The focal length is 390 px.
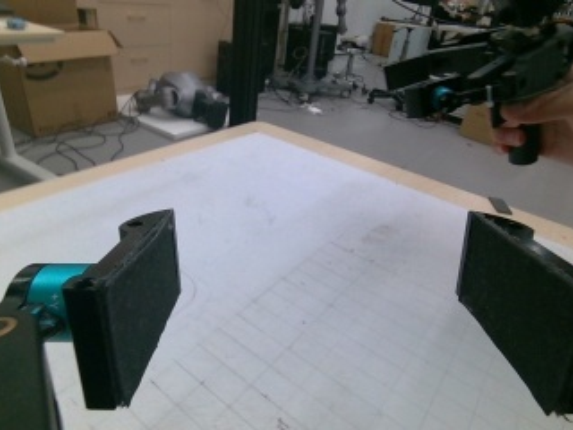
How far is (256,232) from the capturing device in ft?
1.326

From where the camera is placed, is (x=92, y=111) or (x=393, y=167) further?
(x=92, y=111)

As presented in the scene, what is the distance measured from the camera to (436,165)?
257.3 centimetres

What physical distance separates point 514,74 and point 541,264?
0.808 feet

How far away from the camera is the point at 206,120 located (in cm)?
248.7

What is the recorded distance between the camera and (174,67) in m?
3.026

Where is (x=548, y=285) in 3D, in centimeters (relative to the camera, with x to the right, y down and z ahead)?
(4.8, 1.3, 7.2)

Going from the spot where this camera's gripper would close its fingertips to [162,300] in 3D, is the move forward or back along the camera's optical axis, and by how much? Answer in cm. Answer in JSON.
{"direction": "back", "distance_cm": 2.4}

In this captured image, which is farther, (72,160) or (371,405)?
(72,160)

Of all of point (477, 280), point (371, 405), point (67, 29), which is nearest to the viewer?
point (477, 280)

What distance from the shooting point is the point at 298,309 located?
314 millimetres

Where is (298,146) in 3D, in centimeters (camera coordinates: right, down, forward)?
(2.0, -11.9, 67.1)

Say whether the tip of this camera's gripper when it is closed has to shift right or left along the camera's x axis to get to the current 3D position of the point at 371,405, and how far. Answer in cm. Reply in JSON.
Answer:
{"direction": "right", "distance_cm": 4.5}

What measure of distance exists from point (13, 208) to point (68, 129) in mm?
2168

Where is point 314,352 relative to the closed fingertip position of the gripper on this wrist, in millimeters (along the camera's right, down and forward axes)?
(11, 92, 166)

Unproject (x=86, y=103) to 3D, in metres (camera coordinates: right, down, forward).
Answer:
(-1.189, -0.666, 2.271)

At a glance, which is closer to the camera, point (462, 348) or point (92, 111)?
point (462, 348)

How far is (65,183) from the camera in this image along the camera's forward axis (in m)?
0.473

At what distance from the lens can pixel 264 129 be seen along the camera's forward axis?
727 millimetres

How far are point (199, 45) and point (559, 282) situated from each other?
3477mm

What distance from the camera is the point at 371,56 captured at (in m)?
4.333

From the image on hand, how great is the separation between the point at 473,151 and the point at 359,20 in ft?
6.641

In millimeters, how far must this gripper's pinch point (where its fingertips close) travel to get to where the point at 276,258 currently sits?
258

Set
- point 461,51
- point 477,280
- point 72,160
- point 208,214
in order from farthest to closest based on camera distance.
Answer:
point 72,160 → point 208,214 → point 461,51 → point 477,280

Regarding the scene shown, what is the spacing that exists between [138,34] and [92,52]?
0.655 meters

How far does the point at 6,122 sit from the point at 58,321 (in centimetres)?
201.1

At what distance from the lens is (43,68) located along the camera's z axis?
199.8 centimetres
